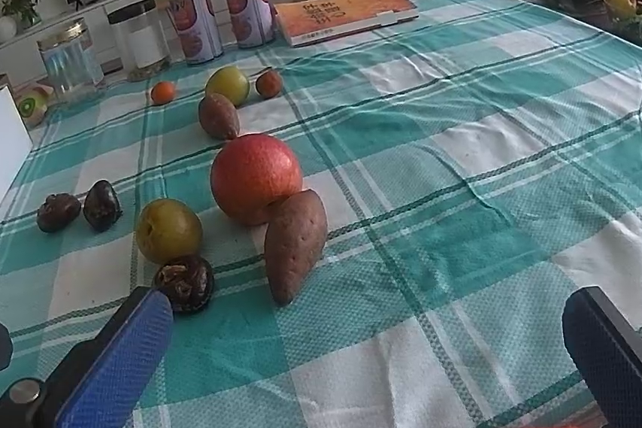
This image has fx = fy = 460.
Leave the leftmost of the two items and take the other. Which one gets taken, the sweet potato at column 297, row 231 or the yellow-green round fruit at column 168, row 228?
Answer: the sweet potato
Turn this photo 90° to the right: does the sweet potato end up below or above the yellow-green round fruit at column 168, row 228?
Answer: below
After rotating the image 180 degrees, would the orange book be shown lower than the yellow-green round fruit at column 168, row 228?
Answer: yes
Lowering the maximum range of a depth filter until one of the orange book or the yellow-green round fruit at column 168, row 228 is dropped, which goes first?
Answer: the orange book
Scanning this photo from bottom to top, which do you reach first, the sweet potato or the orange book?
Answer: the sweet potato
